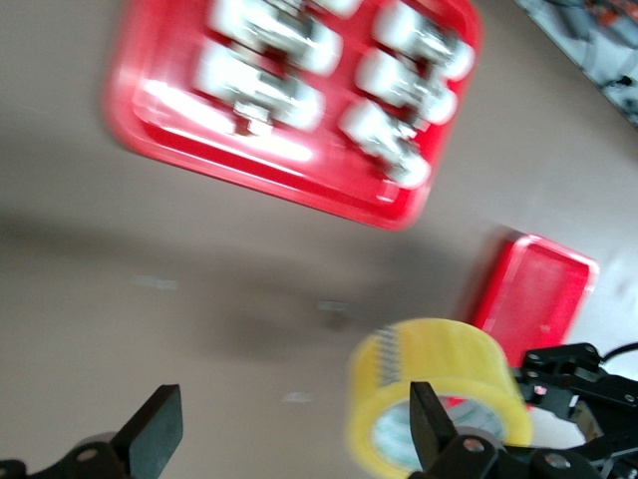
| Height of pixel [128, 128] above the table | 2.1 centimeters |
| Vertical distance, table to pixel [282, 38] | 3.6 centimeters |
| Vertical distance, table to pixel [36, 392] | 0.0 centimeters |
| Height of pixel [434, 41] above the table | 5.0 centimeters |
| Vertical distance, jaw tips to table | 25.4 centimeters |
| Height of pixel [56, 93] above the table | 0.0 centimeters |
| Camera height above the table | 37.9 centimeters |
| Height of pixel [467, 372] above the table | 23.9 centimeters |
